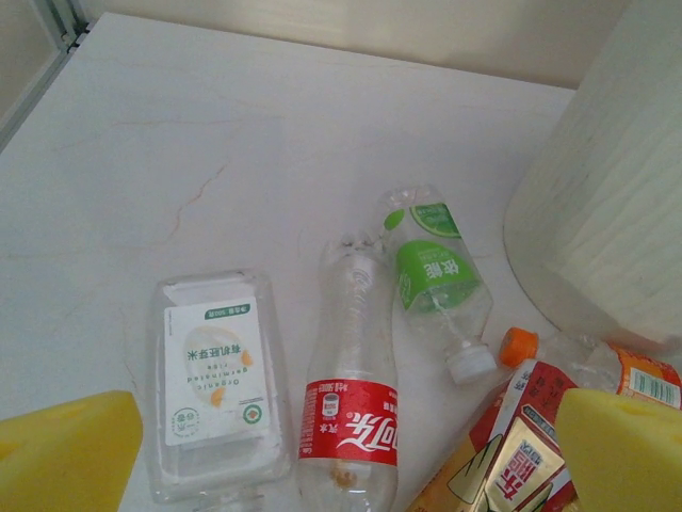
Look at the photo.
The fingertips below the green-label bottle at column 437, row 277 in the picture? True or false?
True.
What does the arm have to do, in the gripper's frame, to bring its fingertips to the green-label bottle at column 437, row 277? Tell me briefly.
You'd move 2.7 inches right, 3.0 inches down and 8.0 inches forward.
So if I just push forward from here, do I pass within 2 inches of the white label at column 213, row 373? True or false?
False
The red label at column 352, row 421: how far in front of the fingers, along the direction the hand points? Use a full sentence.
In the gripper's forward direction, the gap from the tips to the red label at column 352, row 421 measures 4.3 inches.
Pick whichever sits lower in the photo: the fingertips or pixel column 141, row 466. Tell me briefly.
In the photo, pixel column 141, row 466 appears lower than the fingertips.
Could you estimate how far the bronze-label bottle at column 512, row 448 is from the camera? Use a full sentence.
The scene depth at the bronze-label bottle at column 512, row 448 is 9.6 inches.
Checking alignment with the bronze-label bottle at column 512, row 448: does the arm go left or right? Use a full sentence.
In this image, the bronze-label bottle at column 512, row 448 sits on the gripper's right.
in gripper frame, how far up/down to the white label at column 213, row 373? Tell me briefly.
It's 4.2 inches down in the gripper's frame.
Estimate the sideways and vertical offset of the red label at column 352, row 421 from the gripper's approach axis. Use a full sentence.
It's 0.1 inches right and 4.8 inches down in the gripper's frame.
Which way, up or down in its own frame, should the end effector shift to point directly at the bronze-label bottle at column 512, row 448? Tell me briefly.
Shift down.
